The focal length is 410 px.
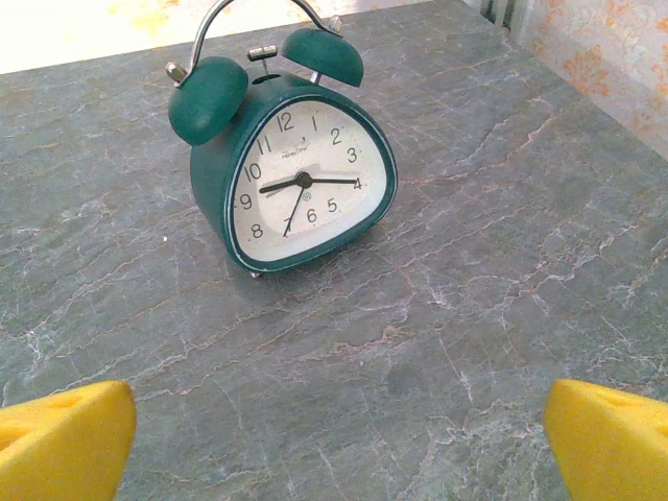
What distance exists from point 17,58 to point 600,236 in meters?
0.477

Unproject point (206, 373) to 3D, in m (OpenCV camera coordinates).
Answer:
(-0.056, 0.054, 0.173)

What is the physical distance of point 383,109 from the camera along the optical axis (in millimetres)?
294

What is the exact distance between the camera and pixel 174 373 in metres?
0.174

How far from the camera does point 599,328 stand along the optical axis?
0.176 metres

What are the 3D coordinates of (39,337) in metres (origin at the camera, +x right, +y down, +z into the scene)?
(-0.140, 0.042, 0.188)

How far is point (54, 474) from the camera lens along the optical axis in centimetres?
7.0

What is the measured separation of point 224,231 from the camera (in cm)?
16.2

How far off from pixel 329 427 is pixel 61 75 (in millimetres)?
384

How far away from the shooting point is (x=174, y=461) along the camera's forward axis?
0.152m

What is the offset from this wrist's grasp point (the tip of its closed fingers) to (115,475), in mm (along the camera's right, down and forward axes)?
(-49, 14, -6)

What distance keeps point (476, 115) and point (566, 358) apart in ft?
0.588

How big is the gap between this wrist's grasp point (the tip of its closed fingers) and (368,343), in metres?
0.086

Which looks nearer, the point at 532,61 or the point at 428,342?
the point at 428,342

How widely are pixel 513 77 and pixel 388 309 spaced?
0.758 feet

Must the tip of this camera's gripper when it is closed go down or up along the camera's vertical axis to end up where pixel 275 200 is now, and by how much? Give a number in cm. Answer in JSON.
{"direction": "up", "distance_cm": 5.4}

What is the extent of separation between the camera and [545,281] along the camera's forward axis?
193mm

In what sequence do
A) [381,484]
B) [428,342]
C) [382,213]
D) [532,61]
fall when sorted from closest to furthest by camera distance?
[381,484]
[428,342]
[382,213]
[532,61]

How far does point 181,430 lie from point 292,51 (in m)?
0.155

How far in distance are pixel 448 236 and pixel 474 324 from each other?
0.052m

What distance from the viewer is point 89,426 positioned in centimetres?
7.9

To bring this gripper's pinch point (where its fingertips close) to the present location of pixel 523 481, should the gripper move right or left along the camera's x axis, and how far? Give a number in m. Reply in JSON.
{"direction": "right", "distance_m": 0.064}

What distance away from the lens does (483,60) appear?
0.332 meters

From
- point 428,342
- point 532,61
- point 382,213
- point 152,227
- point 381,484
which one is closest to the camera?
point 381,484

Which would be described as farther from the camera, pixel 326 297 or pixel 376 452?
pixel 326 297

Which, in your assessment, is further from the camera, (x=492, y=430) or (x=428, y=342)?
(x=428, y=342)

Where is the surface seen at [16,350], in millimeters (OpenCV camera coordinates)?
(-148, 47, 185)
